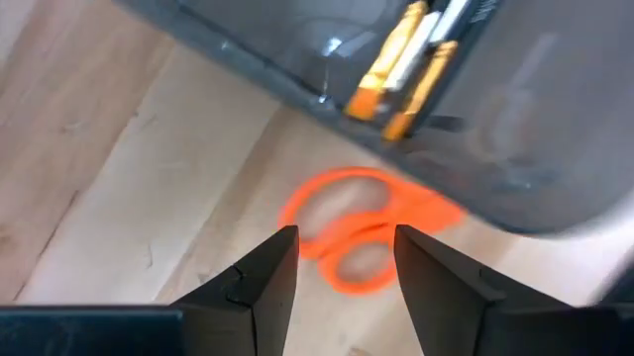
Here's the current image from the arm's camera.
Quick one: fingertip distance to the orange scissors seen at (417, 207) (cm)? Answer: 4.6 cm
